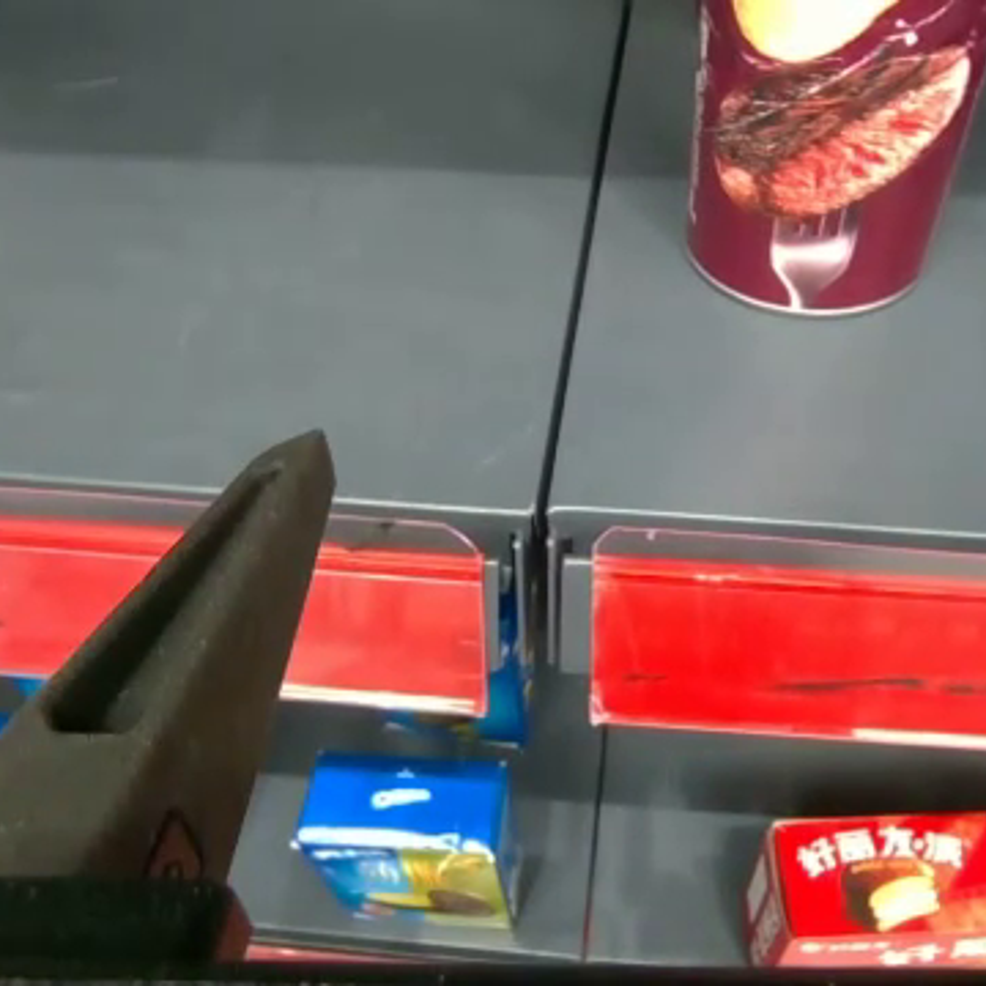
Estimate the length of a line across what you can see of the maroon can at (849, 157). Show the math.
Real size ≈ 6.6 cm
Endpoints: (697, 157), (957, 157)
Size in pixels = 957 - 697 = 260 px
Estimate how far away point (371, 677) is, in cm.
21.2
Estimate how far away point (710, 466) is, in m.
0.216
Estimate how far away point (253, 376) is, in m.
0.235
